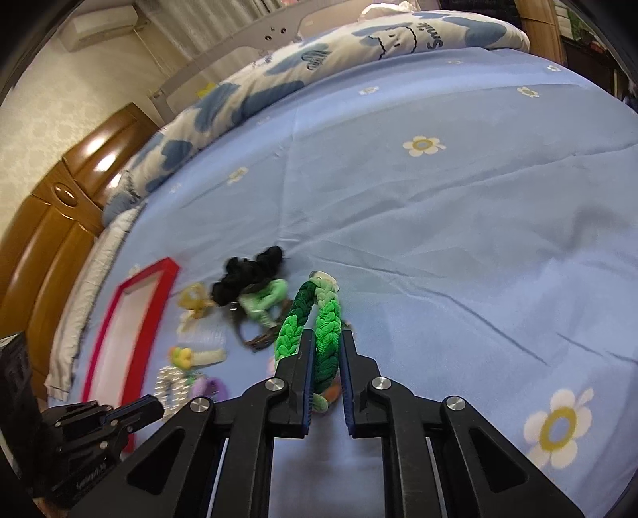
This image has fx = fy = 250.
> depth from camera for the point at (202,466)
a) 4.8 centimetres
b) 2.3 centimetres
a
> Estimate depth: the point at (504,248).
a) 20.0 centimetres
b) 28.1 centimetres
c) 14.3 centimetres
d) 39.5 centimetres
c
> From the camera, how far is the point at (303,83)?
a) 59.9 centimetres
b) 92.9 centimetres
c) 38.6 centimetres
a
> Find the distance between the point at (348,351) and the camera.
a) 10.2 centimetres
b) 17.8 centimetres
a
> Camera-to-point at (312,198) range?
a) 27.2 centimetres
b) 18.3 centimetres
a
